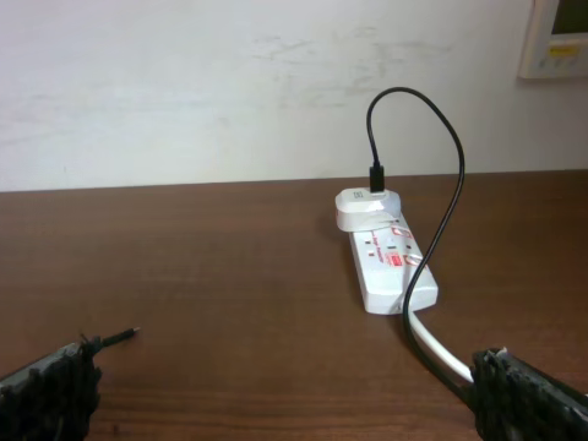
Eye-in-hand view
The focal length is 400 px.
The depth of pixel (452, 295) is 38 cm.
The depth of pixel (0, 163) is 62 cm.
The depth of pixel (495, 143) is 60 cm.
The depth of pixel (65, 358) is 8 cm.
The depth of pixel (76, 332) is 35 cm.
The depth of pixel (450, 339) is 33 cm.
